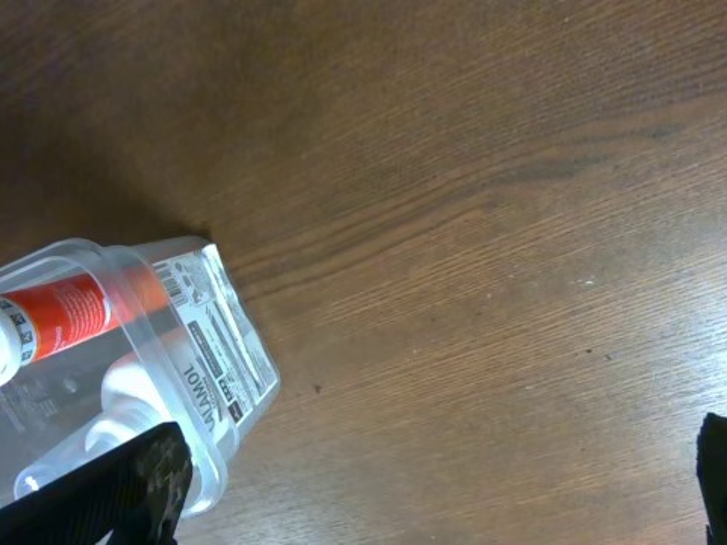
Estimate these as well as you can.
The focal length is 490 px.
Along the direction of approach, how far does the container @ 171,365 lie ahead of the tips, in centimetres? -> 10.8 cm.
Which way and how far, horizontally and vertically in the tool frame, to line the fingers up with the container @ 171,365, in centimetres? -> Left 11.3 cm; down 5.8 cm.
